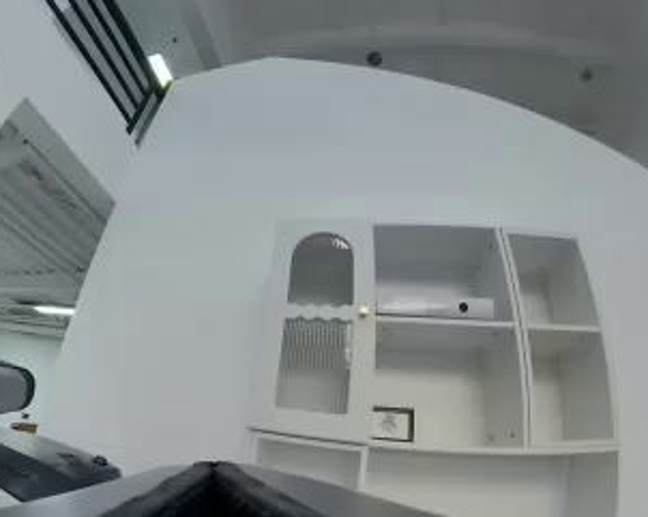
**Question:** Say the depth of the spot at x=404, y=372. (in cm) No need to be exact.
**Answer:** 100 cm

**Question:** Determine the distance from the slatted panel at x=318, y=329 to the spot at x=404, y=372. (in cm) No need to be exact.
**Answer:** 35 cm

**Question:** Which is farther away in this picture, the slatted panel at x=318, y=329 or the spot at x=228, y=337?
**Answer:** the spot at x=228, y=337

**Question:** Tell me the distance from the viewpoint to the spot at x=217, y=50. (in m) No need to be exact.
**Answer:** 3.01 m

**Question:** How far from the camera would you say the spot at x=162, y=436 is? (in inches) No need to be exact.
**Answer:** 35 in

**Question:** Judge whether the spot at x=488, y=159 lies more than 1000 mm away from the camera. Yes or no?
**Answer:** yes

